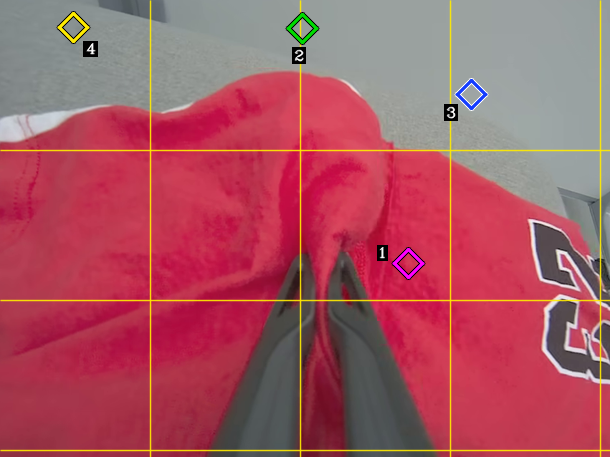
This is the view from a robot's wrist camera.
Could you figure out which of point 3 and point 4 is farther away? Point 3.
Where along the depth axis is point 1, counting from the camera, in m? 0.200 meters.
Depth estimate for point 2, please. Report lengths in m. 0.537 meters.
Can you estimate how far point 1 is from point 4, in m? 0.291 meters.
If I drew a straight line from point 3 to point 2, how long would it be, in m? 0.295 meters.
